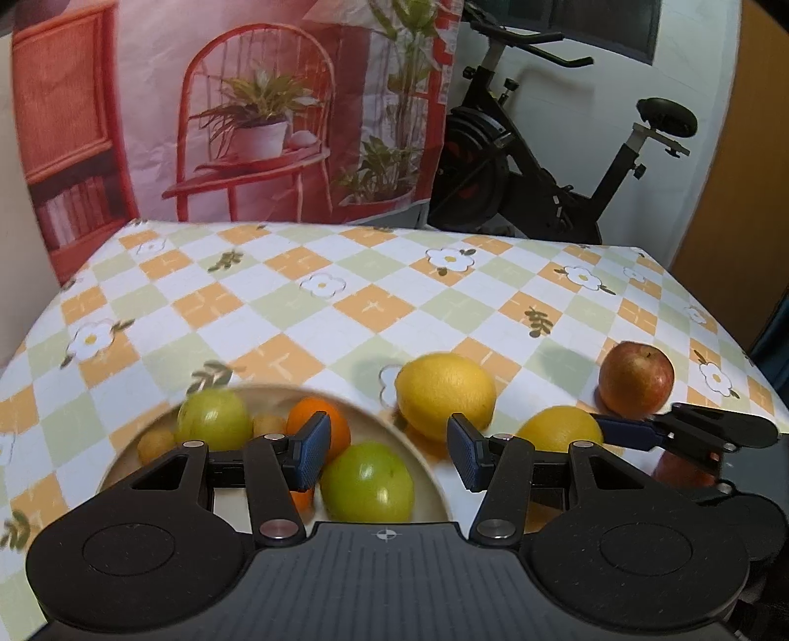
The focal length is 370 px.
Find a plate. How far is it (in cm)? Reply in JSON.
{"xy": [272, 399], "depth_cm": 22.0}
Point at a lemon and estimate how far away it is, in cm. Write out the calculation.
Location: (437, 386)
Edge pixels: (399, 407), (493, 381)
Size in pixels = √((493 − 399)² + (407 − 381)²) = 98 px
Real size ≈ 6.1 cm
Depth = focal length × real size / size in pixels = 370 × 6.1 / 98 = 23.0 cm
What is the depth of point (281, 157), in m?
0.800
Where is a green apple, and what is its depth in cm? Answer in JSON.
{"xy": [215, 417], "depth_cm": 17.7}
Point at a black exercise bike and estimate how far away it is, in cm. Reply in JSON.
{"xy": [475, 185], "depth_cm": 129.6}
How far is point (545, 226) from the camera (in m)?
1.201
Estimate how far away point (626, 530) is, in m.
0.051
